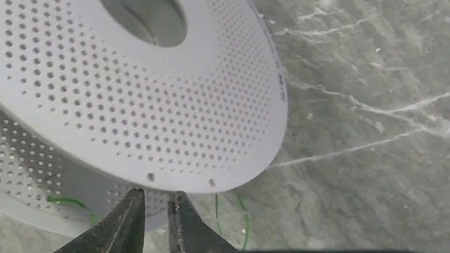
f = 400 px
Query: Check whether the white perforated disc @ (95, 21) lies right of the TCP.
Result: No
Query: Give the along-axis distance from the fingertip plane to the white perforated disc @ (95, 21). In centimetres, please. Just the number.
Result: 5.8
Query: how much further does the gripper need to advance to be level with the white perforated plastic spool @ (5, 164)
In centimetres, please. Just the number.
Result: 2.9
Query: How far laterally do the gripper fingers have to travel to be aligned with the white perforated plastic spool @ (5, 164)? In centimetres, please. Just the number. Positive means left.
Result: 7.0
